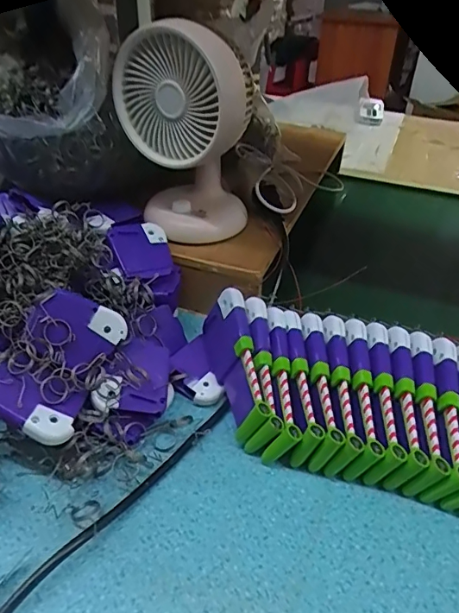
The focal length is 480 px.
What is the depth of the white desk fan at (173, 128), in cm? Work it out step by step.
Endpoints: (185, 18), (185, 244)
Actual size ≈ 19.8 cm
Size in the image = 244 − 18 = 226 px
Distance from the camera = focal length × actual size / size in the image = 480 × 19.8 / 226 = 42.1 cm
